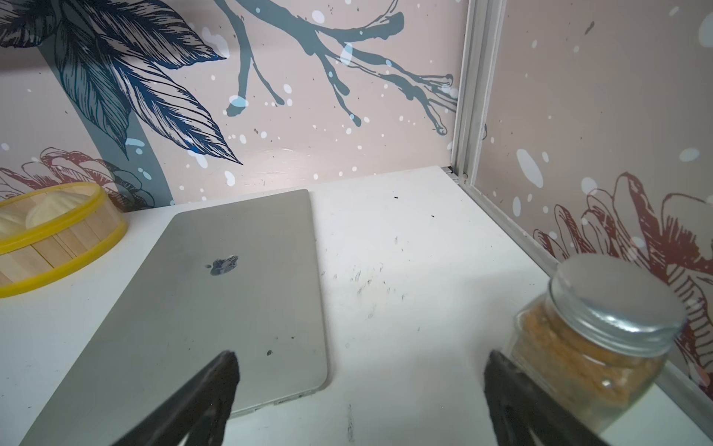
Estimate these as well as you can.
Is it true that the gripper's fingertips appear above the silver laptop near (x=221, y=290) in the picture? No.
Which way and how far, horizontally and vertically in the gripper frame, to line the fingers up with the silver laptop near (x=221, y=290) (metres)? It's 0.147 m left and 0.094 m down.
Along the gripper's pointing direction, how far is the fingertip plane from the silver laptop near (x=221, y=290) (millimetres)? 145 mm forward.
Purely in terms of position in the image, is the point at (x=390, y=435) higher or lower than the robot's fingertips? The point at (x=390, y=435) is lower in the image.
